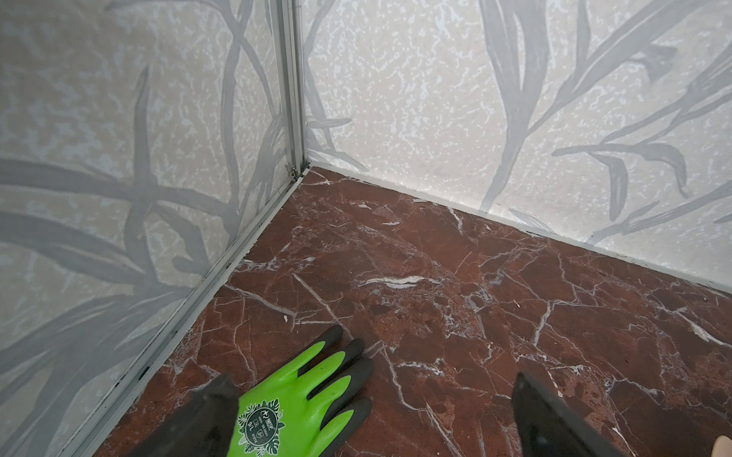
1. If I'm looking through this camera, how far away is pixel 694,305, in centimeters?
Around 43.7 centimeters
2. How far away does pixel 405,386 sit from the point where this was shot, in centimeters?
Around 32.3 centimeters
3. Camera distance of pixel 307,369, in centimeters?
Around 31.3 centimeters
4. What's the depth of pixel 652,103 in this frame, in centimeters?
Around 37.4 centimeters
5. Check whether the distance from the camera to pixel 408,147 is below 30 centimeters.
No
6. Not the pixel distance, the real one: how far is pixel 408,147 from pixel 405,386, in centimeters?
Around 37.1 centimeters
